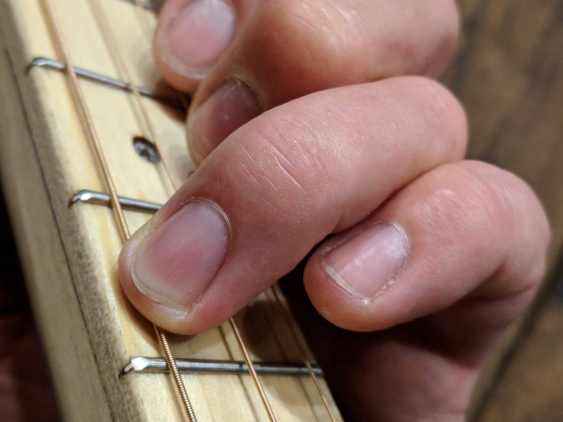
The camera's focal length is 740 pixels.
Prompt: In the real world, how long is the fret at (219,367)? Measure in inches.
Response: 1.2in

